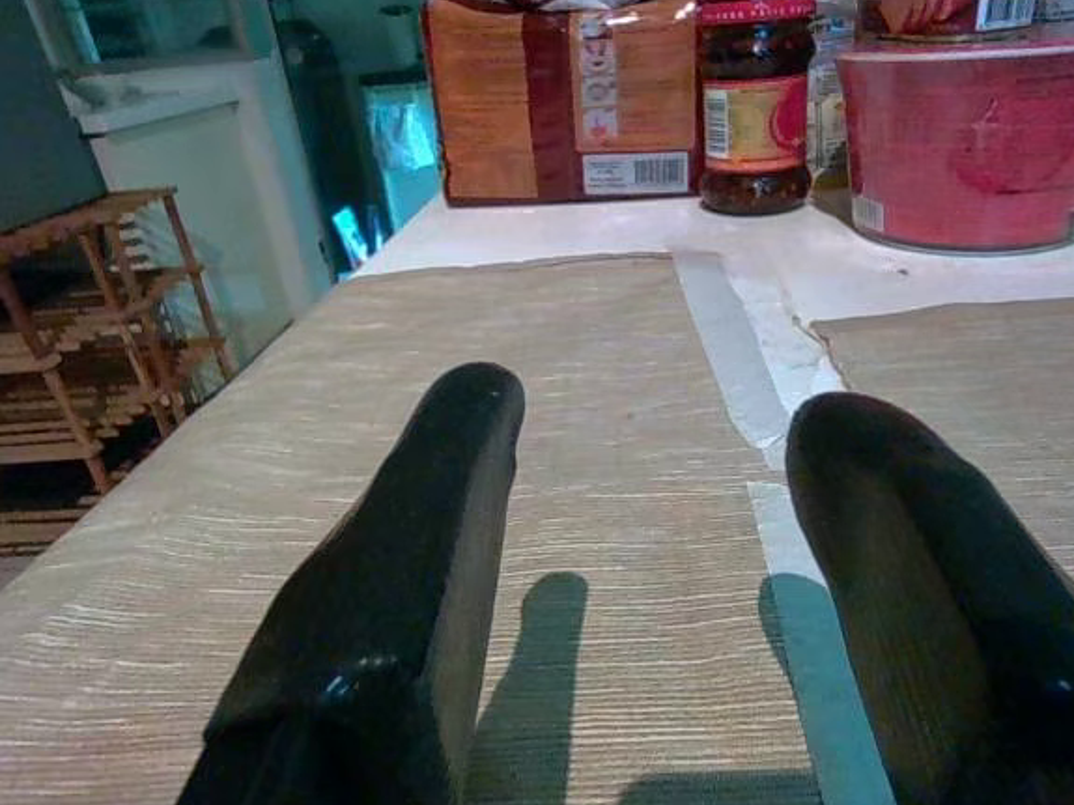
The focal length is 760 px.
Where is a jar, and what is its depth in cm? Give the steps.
Pixel: (757, 43)
Edge pixels: (756, 0), (756, 213)
Apparent span = 213 − 0 = 213 px
Physical span ≈ 10.5 cm
Depth = focal length × physical span / apparent span = 760 × 10.5 / 213 = 37.5 cm
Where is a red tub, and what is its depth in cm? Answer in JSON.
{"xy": [981, 142], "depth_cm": 30.3}
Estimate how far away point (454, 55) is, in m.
0.445
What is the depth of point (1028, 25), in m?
0.338
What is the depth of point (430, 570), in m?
0.065
